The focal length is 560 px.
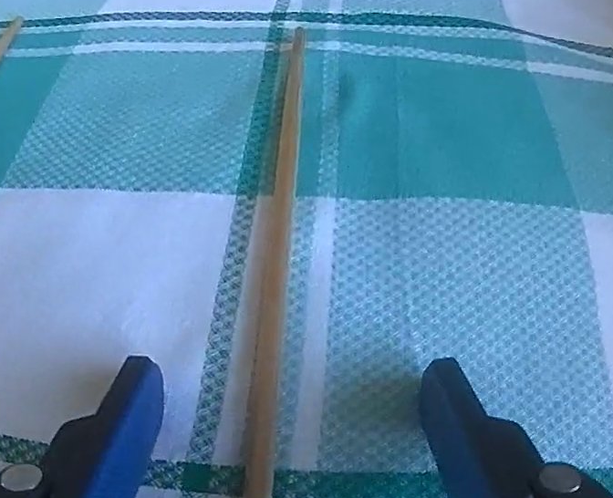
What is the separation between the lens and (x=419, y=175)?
16.2 cm

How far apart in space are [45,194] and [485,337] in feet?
0.429

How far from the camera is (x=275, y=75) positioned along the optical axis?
18.9 centimetres

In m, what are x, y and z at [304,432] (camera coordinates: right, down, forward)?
(0.000, 0.040, 0.119)

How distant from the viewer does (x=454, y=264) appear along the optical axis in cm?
14.5

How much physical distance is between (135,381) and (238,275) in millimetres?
47

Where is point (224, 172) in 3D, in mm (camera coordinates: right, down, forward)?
(-24, -22, 161)

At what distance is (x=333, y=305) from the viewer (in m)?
0.138

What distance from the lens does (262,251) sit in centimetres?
14.6

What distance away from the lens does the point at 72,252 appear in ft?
0.474

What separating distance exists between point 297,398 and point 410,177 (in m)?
0.074

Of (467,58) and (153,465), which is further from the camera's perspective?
(467,58)

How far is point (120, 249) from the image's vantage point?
145mm

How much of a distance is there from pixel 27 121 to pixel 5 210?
4.0 centimetres

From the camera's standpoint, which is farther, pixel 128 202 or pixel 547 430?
pixel 128 202

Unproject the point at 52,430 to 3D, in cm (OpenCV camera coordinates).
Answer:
(-5.8, 4.3, 11.5)

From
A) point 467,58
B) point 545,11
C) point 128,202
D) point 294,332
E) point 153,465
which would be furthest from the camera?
point 545,11

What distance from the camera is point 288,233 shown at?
15.0 centimetres

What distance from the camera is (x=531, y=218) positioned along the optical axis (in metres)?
0.153

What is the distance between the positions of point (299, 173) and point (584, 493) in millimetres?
118

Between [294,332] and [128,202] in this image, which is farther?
[128,202]

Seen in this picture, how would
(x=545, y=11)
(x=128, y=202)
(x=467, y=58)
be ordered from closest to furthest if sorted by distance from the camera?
(x=128, y=202), (x=467, y=58), (x=545, y=11)

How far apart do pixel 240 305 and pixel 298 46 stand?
0.110m
